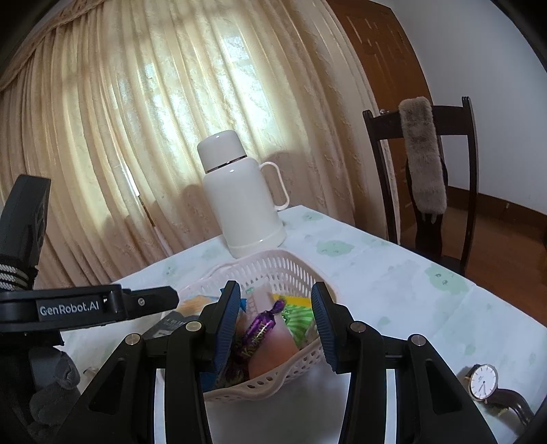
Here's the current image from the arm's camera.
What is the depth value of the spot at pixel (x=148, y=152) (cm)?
74.0 centimetres.
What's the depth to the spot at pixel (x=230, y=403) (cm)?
14.9 centimetres.
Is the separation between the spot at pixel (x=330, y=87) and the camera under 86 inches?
Yep.
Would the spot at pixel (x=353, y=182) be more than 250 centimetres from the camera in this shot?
Nope.
